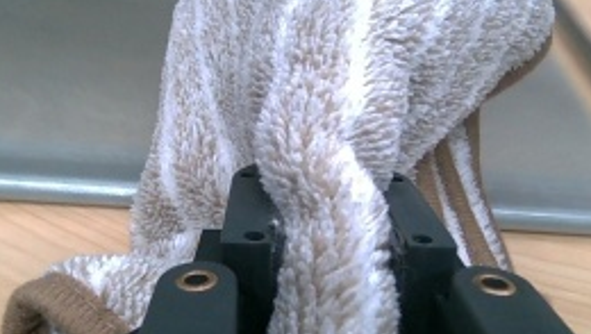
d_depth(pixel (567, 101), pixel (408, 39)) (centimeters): 18.7
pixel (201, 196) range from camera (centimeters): 11.6
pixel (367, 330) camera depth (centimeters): 7.4
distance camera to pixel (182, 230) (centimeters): 11.9
